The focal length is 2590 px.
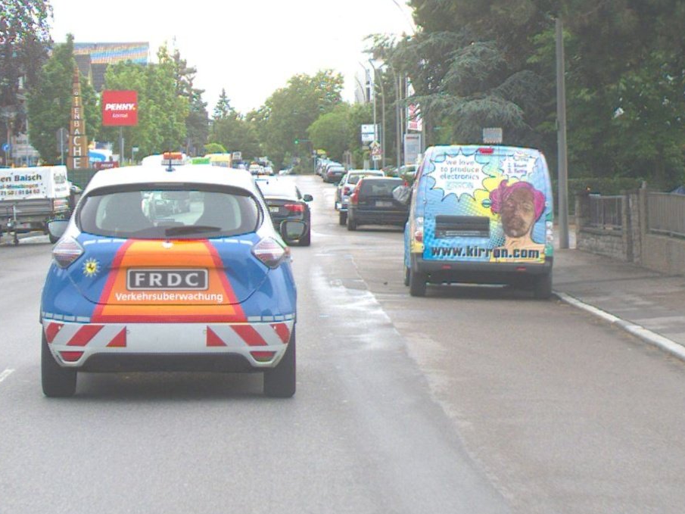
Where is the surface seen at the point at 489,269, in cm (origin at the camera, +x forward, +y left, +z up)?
(3268, -184, -16)

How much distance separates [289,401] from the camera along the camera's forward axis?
16723 mm

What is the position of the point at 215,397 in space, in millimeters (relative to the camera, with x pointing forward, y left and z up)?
(16677, 819, -900)

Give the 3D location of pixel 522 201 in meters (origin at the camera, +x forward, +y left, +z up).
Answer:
(31.16, -2.16, 0.65)

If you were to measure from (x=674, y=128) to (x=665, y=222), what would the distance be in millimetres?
28833

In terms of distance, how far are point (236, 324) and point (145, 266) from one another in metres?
0.68

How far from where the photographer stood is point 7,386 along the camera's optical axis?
59.1 feet

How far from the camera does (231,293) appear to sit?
645 inches

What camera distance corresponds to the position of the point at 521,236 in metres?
31.1

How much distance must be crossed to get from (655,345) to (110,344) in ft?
25.3

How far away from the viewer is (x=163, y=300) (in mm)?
16322

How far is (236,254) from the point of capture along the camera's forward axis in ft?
53.6

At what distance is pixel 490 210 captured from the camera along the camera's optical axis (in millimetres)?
31114

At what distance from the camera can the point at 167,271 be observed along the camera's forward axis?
16.3 metres

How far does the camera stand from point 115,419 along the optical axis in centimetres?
1568
